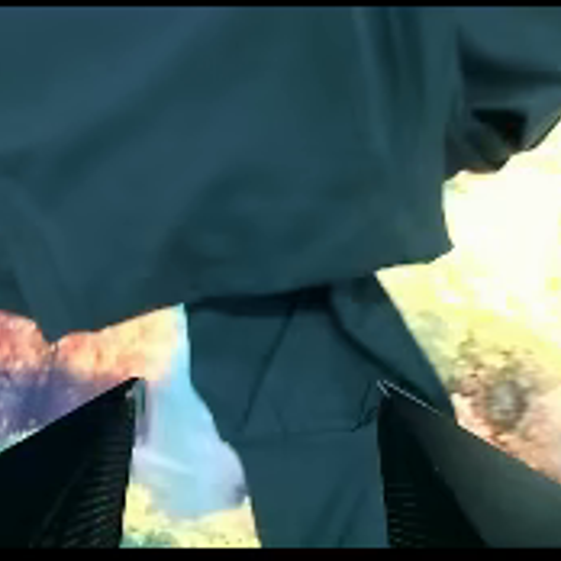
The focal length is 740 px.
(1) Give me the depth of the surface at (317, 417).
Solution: The camera is 12.9 in from the surface at (317, 417).
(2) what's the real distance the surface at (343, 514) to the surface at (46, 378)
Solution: My estimate is 6.2 in.
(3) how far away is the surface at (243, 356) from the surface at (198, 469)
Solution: Around 2.3 in, point to point.
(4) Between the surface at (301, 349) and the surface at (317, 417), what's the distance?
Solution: Around 1.2 in, point to point.
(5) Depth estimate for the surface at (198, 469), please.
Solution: I'd say 13.5 in.
